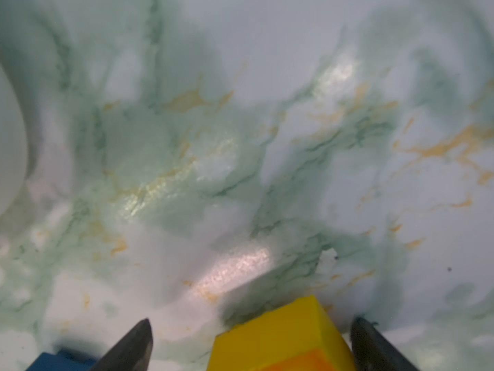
Q1. What is the current distance between the fingertips and the yellow brick? Give it in inches. A rough figure will do.
A1. ~1in

